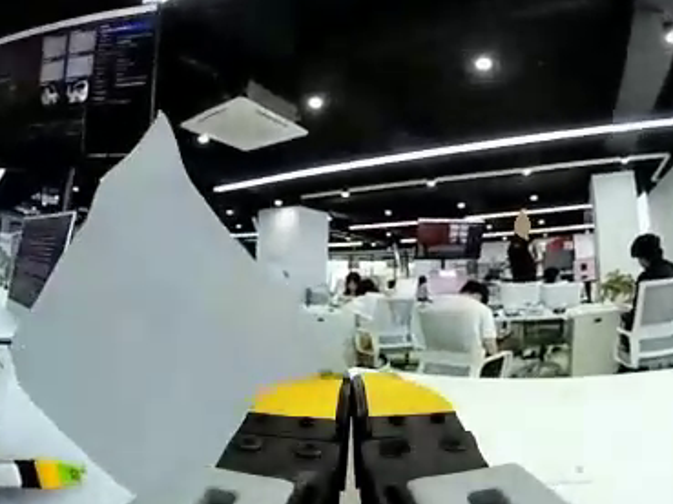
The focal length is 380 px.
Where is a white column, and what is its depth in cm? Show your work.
Location: (296, 232)
Opposite edges: (292, 207), (292, 287)
Size in the image = 287 − 207 = 80 px
True size ≈ 116.1 cm
Distance from the camera = focal length × true size / size in the image = 380 × 116.1 / 80 = 551.5 cm
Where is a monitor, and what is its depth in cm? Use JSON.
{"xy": [64, 88], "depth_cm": 66.6}
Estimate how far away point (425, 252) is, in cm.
310.1
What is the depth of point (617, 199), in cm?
473.7
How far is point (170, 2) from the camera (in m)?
1.880
